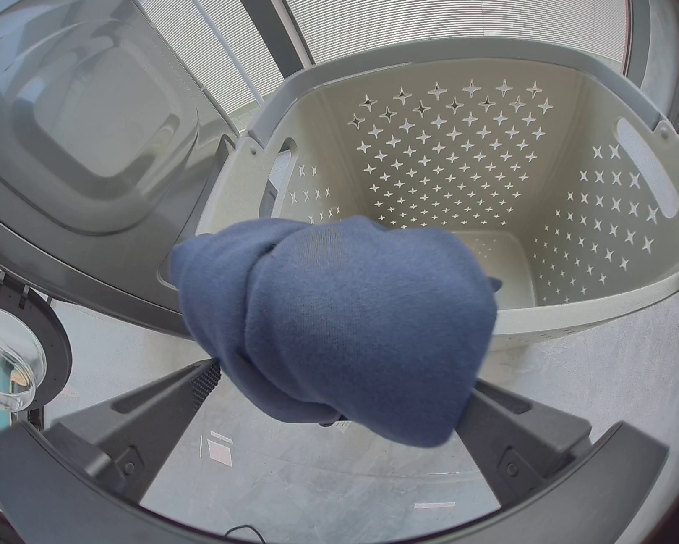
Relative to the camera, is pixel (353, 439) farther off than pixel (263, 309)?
Yes.
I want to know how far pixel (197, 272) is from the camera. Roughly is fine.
~3 inches.
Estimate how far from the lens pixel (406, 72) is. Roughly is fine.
~7 inches.
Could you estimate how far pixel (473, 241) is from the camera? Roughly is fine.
~16 inches.
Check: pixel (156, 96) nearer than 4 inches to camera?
No.
